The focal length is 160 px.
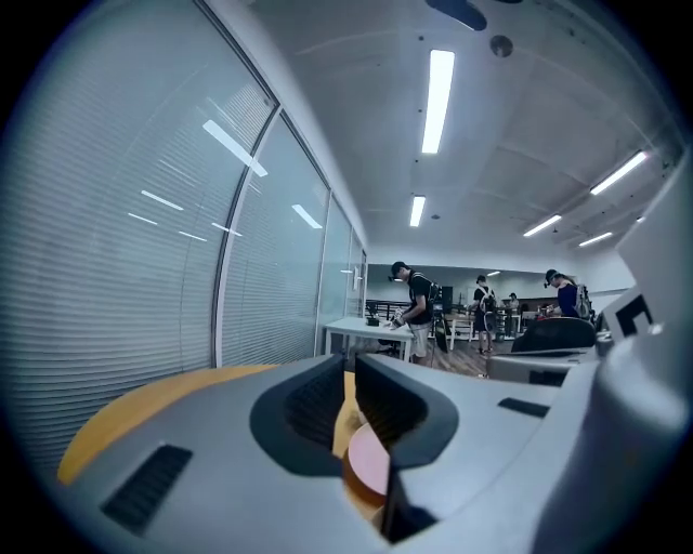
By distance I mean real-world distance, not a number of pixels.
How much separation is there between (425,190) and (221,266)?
12.766 feet

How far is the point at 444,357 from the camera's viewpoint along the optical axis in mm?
2672

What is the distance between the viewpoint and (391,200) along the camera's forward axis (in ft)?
11.829

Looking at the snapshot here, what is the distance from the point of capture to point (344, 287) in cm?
258.1

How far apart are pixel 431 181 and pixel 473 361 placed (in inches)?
142.11

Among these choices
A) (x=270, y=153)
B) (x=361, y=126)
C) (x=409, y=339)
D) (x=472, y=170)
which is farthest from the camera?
(x=472, y=170)

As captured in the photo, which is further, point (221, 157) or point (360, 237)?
point (360, 237)

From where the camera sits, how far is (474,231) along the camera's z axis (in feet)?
12.775

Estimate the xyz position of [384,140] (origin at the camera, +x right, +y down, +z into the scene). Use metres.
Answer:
(0.585, -2.143, 2.091)

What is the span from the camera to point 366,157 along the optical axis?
2460mm

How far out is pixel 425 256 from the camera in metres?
4.359

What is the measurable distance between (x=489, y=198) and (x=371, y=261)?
352.0cm

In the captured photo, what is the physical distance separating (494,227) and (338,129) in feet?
15.807

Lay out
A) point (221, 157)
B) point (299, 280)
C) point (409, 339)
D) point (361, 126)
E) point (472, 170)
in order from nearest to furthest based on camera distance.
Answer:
point (221, 157), point (299, 280), point (409, 339), point (361, 126), point (472, 170)

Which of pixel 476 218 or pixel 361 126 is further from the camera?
pixel 476 218

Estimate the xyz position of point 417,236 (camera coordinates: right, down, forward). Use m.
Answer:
(1.988, -1.138, 4.374)

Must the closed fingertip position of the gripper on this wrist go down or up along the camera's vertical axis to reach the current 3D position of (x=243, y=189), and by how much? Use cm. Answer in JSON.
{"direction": "up", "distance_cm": 49.9}

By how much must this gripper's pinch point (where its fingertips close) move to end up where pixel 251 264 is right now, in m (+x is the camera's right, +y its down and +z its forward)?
(-0.544, -0.119, 0.725)

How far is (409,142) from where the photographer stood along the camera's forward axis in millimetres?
2068

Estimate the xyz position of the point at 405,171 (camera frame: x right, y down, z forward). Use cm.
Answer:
(110.7, -201.2, 271.7)

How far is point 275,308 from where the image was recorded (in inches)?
41.01

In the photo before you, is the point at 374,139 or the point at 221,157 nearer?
the point at 221,157

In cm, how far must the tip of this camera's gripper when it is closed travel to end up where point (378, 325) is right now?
201.6

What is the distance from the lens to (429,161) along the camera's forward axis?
94.66 inches

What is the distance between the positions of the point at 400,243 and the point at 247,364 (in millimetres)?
4509

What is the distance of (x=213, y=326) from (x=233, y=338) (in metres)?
0.143

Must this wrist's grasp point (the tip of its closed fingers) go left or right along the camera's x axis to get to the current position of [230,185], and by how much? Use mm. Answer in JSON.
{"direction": "left", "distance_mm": 578}
